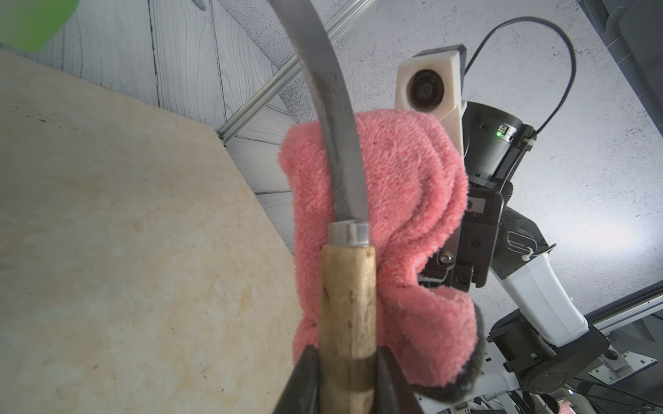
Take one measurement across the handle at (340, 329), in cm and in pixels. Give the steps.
Physical span ~ 1.8 cm
Edges: (319, 329), (376, 329)
Apparent span = 376 - 319 = 57 px
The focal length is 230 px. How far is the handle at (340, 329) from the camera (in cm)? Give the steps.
Distance from the camera = focal length * physical span / apparent span = 230 * 1.8 / 57 = 7.3 cm
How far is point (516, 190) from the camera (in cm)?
60.5
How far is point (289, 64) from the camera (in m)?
0.632
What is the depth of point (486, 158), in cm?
21.2
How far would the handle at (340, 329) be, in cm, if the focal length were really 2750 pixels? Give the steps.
Distance from the camera = focal length * physical span / apparent span = 2750 * 1.8 / 57 = 86.8 cm
